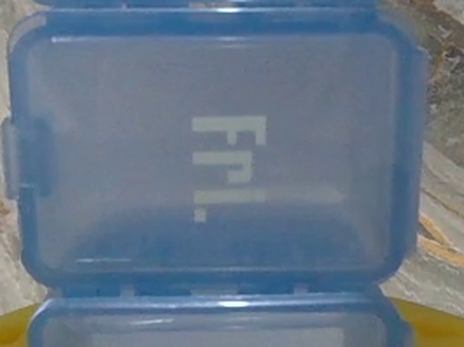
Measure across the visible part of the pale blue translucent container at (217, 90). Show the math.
Physical size ≈ 3.9 cm
Opposite edges: (11, 90), (424, 90)
Size in the image = 424 − 11 = 413 px
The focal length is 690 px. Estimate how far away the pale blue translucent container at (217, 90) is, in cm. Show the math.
Distance from the camera = focal length × physical size / size in the image = 690 × 3.9 / 413 = 6.5 cm
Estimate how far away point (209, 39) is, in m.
0.063
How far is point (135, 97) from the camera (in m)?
0.064
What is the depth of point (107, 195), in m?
0.066
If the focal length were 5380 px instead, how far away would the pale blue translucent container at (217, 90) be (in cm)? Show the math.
Distance from the camera = focal length × physical size / size in the image = 5380 × 3.9 / 413 = 50.8 cm
